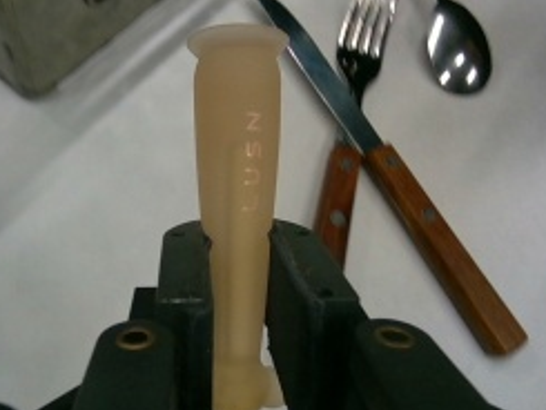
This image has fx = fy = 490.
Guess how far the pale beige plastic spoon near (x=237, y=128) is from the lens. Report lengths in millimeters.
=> The depth is 85 millimeters.
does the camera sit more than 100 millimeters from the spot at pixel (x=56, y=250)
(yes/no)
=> Yes.
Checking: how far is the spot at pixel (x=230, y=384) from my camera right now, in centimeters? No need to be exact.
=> Roughly 9 centimeters.
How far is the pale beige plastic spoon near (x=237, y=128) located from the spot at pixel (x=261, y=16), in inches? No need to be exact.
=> I get 7 inches.
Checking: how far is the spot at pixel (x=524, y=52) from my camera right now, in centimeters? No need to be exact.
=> Its depth is about 29 centimeters.
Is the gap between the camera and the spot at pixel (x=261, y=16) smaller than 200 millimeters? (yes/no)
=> No.
